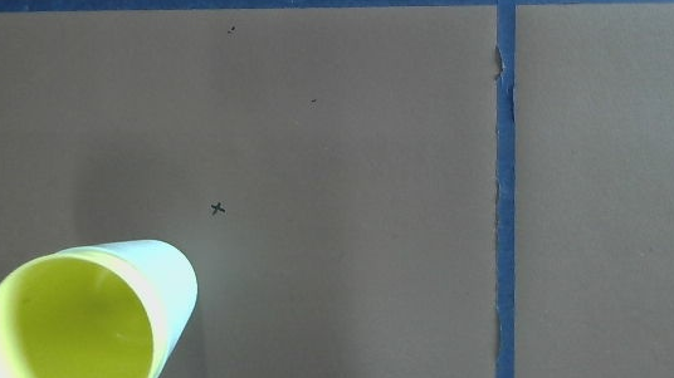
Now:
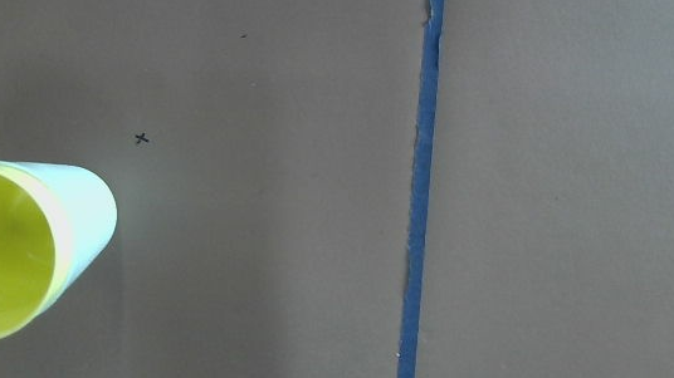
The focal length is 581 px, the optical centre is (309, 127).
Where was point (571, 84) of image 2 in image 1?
[655, 129]
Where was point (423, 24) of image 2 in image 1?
[495, 77]
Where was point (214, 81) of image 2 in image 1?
[286, 147]
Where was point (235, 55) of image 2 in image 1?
[306, 120]
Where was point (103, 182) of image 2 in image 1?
[182, 254]
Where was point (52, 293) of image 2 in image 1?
[152, 375]
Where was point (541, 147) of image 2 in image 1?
[629, 196]
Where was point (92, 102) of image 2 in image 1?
[167, 175]
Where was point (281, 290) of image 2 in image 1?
[366, 358]
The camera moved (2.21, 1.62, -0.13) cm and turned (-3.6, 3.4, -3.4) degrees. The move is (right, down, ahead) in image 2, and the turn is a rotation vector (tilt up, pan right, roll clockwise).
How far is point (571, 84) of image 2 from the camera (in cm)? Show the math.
Match in image 1: (655, 129)
Lens distortion: small
With the camera's turn undone = (655, 129) rotated by (3.6, -3.4, 3.4) degrees = (610, 112)
Parallax in x = 610 - 571 = 39 px
Pixels from centre = 610 - 309 = 301 px
Depth = (focal length × move right - pixels from centre × move ahead) / parallax = (581 × 2.21 - 301 × (-0.13)) / 39 = (1284.01 - (-39.13)) / 39 = 1323.14 / 39 = 33.9 cm
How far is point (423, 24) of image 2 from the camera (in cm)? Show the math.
Match in image 1: (495, 77)
Lens distortion: small
With the camera's turn undone = (495, 77) rotated by (3.6, -3.4, 3.4) degrees = (462, 51)
Parallax in x = 462 - 423 = 39 px
Pixels from centre = 462 - 309 = 153 px
Depth = (focal length × move right - pixels from centre × move ahead) / parallax = (581 × 2.21 - 153 × (-0.13)) / 39 = (1284.01 - (-19.89)) / 39 = 1303.9 / 39 = 33.4 cm
